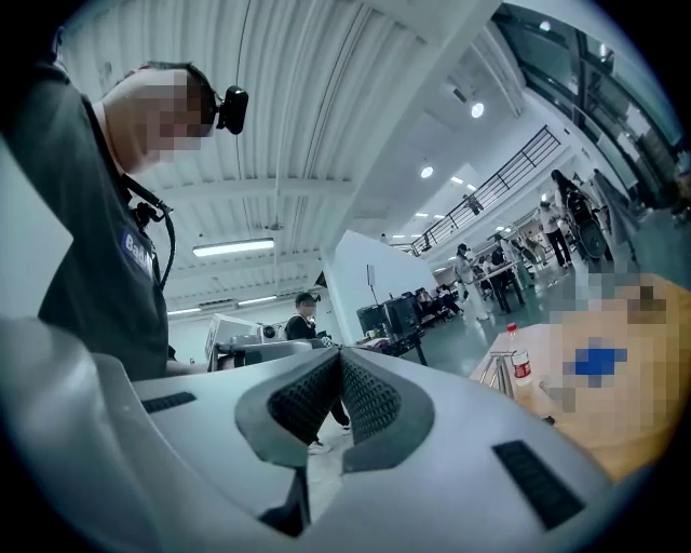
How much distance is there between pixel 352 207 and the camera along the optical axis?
87.85 inches

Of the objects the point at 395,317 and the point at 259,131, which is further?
the point at 395,317

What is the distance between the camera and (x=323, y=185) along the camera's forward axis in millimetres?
1887

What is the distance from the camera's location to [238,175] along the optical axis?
1.43 metres

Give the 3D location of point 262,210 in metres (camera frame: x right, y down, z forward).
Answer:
(-1.102, -0.845, 2.006)

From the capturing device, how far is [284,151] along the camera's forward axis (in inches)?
54.49

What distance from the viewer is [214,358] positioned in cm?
14.7

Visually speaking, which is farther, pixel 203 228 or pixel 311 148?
pixel 203 228

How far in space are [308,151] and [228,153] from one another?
81.4 cm

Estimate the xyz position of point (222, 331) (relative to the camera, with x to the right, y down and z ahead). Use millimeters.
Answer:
(-155, 76, 174)

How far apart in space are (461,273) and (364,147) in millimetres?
2717

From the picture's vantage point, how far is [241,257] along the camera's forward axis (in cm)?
288.7

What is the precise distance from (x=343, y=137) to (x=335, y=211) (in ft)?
3.86

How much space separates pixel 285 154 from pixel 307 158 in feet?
0.79

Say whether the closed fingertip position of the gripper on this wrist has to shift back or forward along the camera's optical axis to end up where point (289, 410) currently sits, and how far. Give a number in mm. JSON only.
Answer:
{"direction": "back", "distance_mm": 44}

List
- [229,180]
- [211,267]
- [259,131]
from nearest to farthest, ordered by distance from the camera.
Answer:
1. [259,131]
2. [229,180]
3. [211,267]

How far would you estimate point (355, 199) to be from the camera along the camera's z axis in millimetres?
2087

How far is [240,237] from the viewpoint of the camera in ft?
7.60

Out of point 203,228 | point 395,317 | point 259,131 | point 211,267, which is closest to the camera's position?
point 259,131

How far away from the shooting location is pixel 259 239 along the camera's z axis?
2100 millimetres

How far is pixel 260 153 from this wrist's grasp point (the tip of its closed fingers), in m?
1.92

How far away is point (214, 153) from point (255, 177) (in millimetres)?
513

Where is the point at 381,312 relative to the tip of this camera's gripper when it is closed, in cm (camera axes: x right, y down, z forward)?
(79.9, 80.1, 321.3)

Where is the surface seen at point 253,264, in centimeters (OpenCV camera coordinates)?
(-186.2, -16.5, 309.1)

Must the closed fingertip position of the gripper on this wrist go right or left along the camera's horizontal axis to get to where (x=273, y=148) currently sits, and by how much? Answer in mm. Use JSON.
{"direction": "left", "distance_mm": 693}

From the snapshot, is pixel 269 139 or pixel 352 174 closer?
pixel 269 139

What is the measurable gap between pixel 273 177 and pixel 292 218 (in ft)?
2.59
